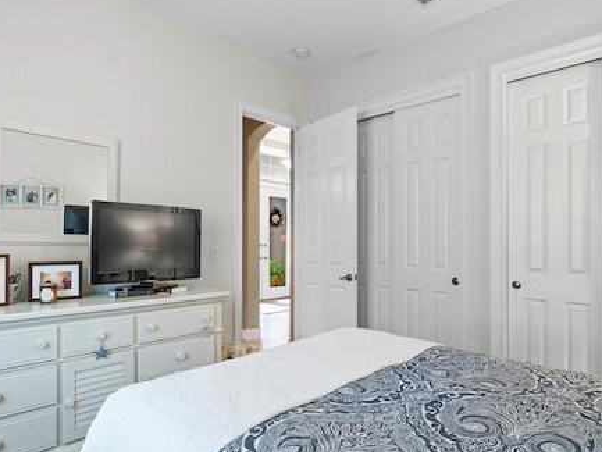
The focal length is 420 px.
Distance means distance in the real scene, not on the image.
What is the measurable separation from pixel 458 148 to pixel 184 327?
7.59ft

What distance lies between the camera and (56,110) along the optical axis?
2.53 metres

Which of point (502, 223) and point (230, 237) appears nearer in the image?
point (502, 223)

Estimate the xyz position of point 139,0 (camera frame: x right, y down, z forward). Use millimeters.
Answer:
(-1105, -1539, 2916)

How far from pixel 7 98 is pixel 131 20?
3.27 feet

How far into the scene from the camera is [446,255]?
3.21 meters

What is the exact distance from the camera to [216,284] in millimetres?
3350

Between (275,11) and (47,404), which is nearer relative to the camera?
(47,404)

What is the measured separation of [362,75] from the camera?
3.75 meters

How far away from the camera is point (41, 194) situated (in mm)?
2452

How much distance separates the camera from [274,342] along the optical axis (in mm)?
4909

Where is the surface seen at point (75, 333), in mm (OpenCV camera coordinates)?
(-1128, 537, 2093)

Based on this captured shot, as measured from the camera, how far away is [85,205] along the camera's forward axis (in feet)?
8.59

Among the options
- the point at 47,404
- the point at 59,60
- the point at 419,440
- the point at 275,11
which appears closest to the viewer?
the point at 419,440

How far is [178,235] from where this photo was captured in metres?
2.87

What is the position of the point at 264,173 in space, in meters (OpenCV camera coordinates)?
(-0.70, -1.01, 8.18)

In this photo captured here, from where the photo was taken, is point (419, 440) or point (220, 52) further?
point (220, 52)

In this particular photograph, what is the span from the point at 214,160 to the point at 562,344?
273 centimetres

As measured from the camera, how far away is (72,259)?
2.57 meters

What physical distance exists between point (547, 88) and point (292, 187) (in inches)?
86.6

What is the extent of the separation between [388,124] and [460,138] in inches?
27.5

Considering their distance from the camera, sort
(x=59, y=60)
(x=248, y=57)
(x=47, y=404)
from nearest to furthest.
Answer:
(x=47, y=404), (x=59, y=60), (x=248, y=57)

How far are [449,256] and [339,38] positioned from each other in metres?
1.91
